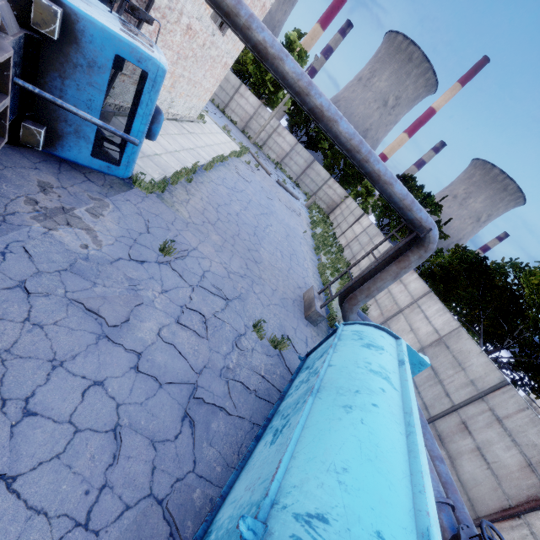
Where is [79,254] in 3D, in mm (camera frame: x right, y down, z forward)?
(-3609, -296, 5121)

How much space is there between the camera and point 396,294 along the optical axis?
15812 millimetres

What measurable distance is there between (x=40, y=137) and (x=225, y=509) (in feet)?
23.9

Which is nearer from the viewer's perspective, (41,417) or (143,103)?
(41,417)

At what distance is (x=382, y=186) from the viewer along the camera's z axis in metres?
8.02

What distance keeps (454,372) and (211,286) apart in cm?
976

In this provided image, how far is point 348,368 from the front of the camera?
177 inches

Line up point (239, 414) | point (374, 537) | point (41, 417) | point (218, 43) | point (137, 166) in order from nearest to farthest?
point (374, 537), point (41, 417), point (239, 414), point (137, 166), point (218, 43)

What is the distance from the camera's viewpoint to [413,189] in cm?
2647

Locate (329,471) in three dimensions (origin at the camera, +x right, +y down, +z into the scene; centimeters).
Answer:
(58, 195, 262)

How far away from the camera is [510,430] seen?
314 inches

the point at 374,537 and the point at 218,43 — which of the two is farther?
the point at 218,43

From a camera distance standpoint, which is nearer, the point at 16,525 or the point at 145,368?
the point at 16,525

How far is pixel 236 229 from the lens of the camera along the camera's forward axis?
11289mm

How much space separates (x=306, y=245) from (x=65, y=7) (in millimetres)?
14628

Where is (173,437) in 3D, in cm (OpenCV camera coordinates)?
(-148, 256, 413)

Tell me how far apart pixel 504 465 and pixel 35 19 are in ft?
47.7

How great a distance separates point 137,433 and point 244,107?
3428cm

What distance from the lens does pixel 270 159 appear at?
32.9m

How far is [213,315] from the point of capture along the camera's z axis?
651cm

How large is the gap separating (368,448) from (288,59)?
8.26 metres

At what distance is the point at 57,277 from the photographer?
451 centimetres

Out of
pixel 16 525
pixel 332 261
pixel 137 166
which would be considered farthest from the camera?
pixel 332 261
